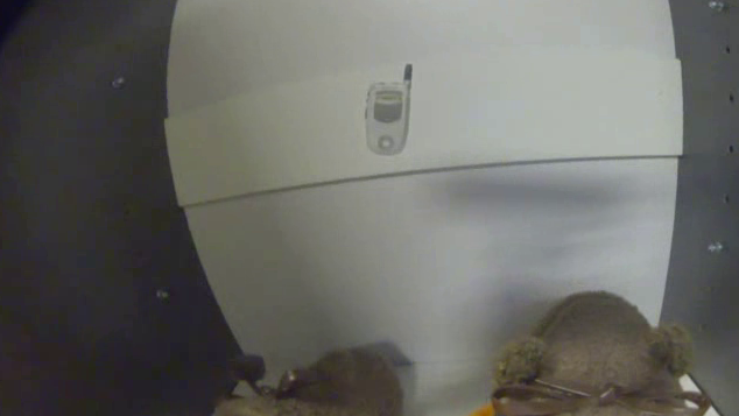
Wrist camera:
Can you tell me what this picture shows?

It shows a pale surface with a picture of an old-style phone with an antenna on a white strip, dark panels on either side, and two fuzzy brown objects along the bottom edge.

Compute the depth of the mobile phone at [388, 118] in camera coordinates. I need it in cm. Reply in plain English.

21.8cm from the camera.

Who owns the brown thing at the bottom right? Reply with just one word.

Unknown

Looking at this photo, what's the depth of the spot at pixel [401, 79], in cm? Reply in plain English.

That's 21.1cm.

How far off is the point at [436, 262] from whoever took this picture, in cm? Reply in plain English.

Depth: 23.3cm.

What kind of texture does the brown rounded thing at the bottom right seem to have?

Fuzzy, like plush fabric.

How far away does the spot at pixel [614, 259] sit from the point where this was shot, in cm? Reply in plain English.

The spot at pixel [614, 259] sits about 20.3cm away.

